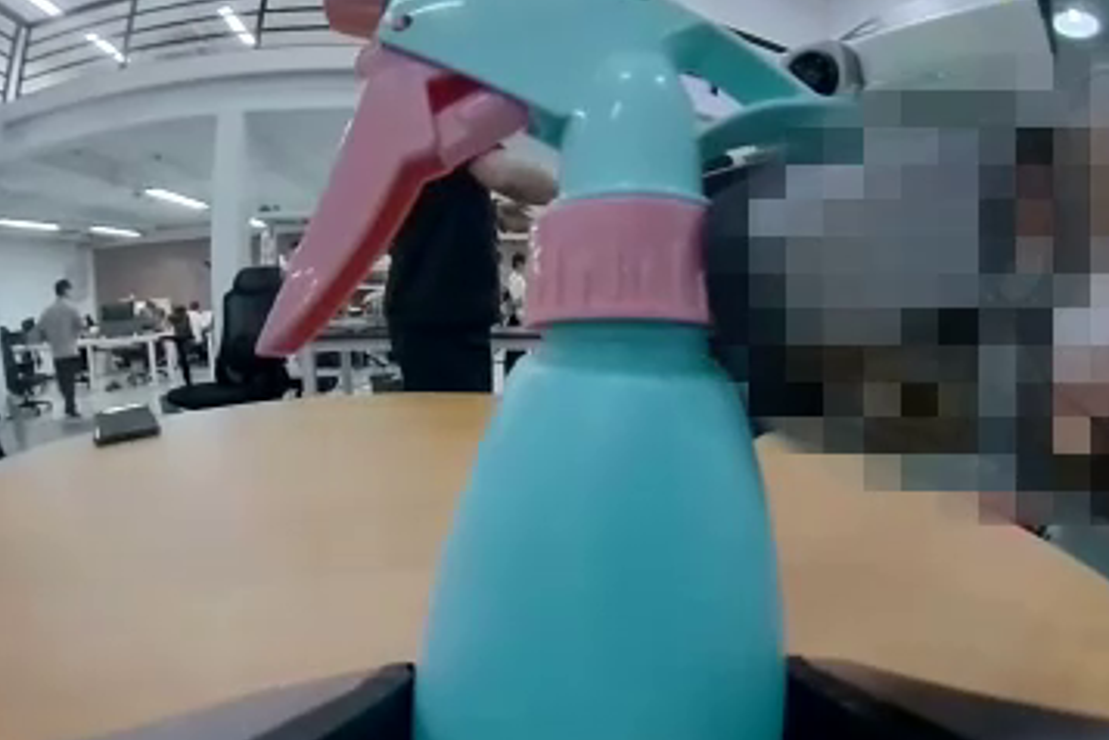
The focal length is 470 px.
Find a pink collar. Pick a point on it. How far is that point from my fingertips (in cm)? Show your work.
Where the fingertips would meet: pixel (614, 656), depth ~ 11.0 cm
Pink collar: pixel (610, 259), depth ~ 6.5 cm
Forward = object depth - fingertip depth = 6.5 - 11.0 = -4.5 cm
Right of the fingertips ~ -0.4 cm
Down from the fingertips ~ -8.0 cm
Straight-line distance = sqrt(forward**2 + right**2 + down**2) = sqrt((-4.5)**2 + (-0.4)**2 + (-8.0)**2) = 9.2 cm
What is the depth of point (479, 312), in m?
0.999
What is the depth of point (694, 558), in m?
0.064
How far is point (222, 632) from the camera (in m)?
0.163
